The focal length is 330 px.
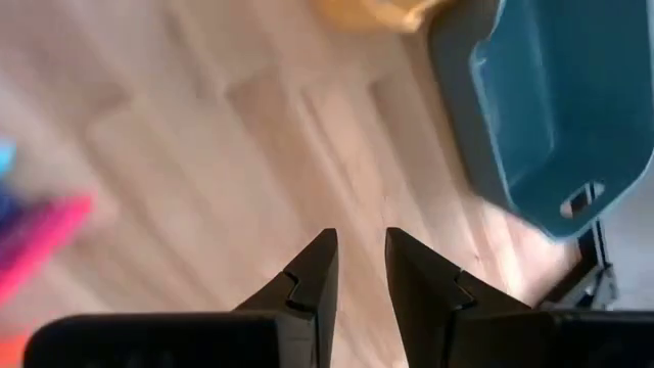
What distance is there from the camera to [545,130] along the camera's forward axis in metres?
0.333

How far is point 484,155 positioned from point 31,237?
293 millimetres

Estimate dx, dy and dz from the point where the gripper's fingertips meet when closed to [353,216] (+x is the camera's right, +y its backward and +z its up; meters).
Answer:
(0.006, -0.161, -0.007)

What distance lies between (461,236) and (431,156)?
0.096m

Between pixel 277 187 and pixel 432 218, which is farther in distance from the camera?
pixel 432 218

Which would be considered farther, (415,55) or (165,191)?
(415,55)

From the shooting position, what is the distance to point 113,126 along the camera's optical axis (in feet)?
0.610

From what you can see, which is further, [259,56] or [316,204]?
[316,204]

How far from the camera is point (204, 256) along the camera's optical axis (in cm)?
22.5

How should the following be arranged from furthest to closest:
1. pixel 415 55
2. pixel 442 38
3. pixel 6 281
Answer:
pixel 415 55
pixel 442 38
pixel 6 281

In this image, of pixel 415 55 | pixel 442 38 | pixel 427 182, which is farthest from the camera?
pixel 427 182

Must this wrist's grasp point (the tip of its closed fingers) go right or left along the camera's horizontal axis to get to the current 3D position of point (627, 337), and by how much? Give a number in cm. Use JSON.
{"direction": "right", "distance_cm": 2.2}

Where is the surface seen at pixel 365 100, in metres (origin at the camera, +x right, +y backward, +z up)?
(0.025, -0.252, 0.063)

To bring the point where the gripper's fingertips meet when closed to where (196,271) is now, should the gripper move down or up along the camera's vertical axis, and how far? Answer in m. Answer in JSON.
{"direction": "down", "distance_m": 0.040}

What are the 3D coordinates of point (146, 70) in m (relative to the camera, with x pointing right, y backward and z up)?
(-0.105, -0.187, 0.065)

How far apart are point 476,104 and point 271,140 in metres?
0.145

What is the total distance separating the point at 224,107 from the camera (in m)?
0.209

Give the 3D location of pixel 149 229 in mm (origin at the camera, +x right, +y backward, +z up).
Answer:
(-114, -206, -28)

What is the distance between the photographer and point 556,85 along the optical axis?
0.311m

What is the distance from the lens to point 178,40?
0.624 ft

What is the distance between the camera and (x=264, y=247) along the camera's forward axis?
24.2 centimetres

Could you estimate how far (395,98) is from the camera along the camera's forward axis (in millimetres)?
263

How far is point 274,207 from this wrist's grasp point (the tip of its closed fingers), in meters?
0.140

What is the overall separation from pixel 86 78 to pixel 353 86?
16.3cm

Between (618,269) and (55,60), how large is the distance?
61.0cm

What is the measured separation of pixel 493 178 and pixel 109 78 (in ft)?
0.870

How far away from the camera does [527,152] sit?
33.1 centimetres
